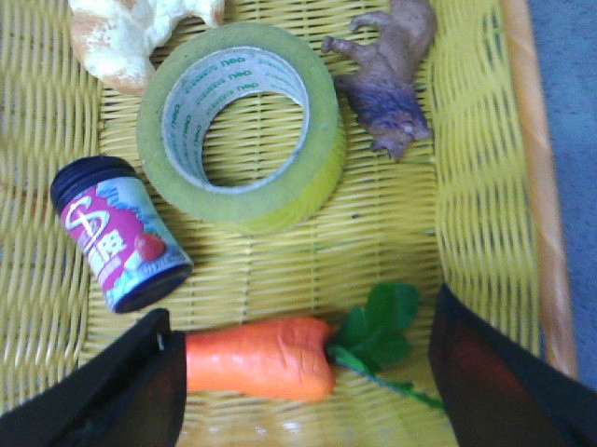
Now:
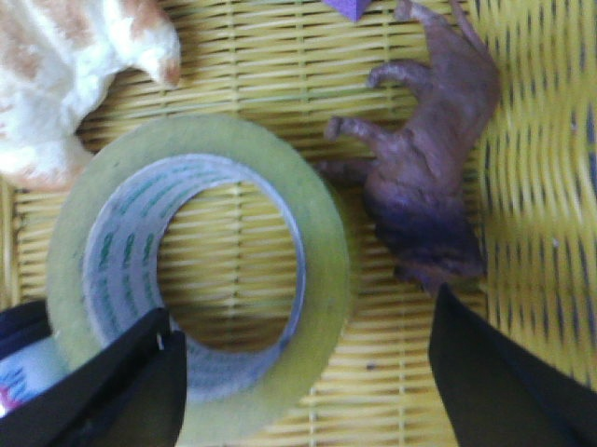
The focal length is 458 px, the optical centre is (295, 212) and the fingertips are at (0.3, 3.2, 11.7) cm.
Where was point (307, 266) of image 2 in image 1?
[310, 105]
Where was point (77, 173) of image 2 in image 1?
[151, 80]
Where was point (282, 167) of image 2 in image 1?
[294, 49]
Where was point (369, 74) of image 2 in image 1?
[351, 21]
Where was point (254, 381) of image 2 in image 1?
[275, 177]
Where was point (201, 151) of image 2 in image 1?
[242, 44]
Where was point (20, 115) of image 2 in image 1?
[120, 33]
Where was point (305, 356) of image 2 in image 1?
[309, 158]
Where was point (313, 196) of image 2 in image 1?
[314, 65]
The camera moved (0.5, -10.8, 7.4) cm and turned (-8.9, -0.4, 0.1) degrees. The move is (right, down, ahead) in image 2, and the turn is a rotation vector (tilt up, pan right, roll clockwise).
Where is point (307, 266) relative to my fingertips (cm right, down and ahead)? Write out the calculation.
In image 1: (310, 105)
Lens distortion: small
Corrected for the turn = (310, 105) rotated by (8.9, 0.4, -0.1) degrees = (314, 26)
Shift in y = 26 − 266 = -240 px
Pixels from centre = 26 − 212 = -186 px
Depth = (focal length × move down − pixels from centre × move ahead) ÷ shift = (458 × (-10.8) − (-186) × 7.4) ÷ (-240) = (-4946.4 − (-1376.4)) ÷ (-240) = -3570 ÷ (-240) = 14.9 cm
Right of the camera = (x − centre x) × depth ÷ focal length = (307 − 295) × 14.9 ÷ 458 = 0.4 cm
Down from the camera = (y − centre y) × depth ÷ focal length = (266 − 212) × 14.9 ÷ 458 = 1.8 cm
From the fingertips = (right, down, depth) − fingertips = (0.4, 1.8, 14.9) − (0.3, 3.2, 11.7) = (0.1, -1.4, 3.2) cm
Between the fingers? no
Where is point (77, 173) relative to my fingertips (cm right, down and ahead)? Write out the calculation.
In image 1: (151, 80)
Lens distortion: small
Corrected for the turn = (151, 80) rotated by (8.9, 0.4, -0.1) degrees = (146, -1)
Shift in y = -1 − 173 = -174 px
Pixels from centre = -1 − 212 = -213 px
Depth = (focal length × move down − pixels from centre × move ahead) ÷ shift = (458 × (-10.8) − (-213) × 7.4) ÷ (-174) = (-4946.4 − (-1576.2)) ÷ (-174) = -3370.2 ÷ (-174) = 19.4 cm
Right of the camera = (x − centre x) × depth ÷ focal length = (77 − 295) × 19.4 ÷ 458 = -9.2 cm
Down from the camera = (y − centre y) × depth ÷ focal length = (173 − 212) × 19.4 ÷ 458 = -1.7 cm
From the fingertips = (right, down, depth) − fingertips = (-9.2, -1.7, 19.4) − (0.3, 3.2, 11.7) = (-9.5, -4.9, 7.7) cm
Between the fingers? no
